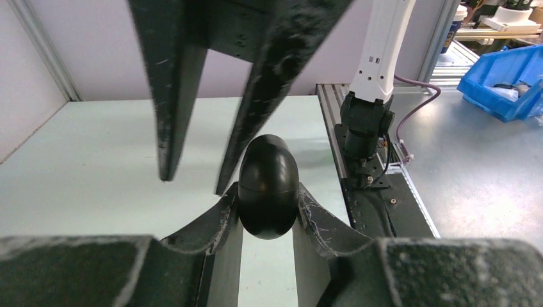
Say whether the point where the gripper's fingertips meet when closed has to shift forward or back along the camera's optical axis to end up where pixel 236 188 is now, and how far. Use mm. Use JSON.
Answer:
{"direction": "back", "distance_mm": 22}

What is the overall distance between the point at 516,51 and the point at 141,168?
95.0 cm

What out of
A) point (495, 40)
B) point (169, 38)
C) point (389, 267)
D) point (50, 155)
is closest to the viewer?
point (389, 267)

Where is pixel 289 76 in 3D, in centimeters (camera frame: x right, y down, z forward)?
(0.6, -3.0, 10.6)

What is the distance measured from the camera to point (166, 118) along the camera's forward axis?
0.390 feet

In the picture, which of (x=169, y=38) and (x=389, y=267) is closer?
(x=389, y=267)

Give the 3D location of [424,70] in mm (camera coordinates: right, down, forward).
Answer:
(418, -231, 759)

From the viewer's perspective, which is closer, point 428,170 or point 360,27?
point 428,170

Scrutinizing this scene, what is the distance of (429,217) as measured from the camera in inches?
17.80

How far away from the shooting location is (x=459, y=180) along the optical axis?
20.28 inches

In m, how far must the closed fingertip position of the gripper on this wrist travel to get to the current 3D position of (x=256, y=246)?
0.304

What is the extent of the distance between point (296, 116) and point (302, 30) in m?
0.605

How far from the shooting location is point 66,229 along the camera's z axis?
455mm

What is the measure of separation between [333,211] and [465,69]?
2.354 feet

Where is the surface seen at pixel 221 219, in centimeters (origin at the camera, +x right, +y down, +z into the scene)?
(-1.7, 2.2, 9.1)

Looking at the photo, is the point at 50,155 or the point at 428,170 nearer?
the point at 428,170

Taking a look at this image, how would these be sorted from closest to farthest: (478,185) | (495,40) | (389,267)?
(389,267)
(478,185)
(495,40)

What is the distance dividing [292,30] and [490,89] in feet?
2.699

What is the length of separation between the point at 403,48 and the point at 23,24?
37.80 inches

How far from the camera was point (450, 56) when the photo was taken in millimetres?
920

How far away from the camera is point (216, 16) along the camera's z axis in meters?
0.124

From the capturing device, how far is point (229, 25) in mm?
127

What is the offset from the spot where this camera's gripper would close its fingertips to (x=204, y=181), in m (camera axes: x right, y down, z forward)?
(-0.131, 0.034, 0.381)

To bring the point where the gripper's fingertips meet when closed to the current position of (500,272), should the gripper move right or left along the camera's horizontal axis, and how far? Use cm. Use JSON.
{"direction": "right", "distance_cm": 2.7}

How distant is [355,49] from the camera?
0.742m

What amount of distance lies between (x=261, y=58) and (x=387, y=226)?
41.7 cm

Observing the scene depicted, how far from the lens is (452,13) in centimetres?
65.7
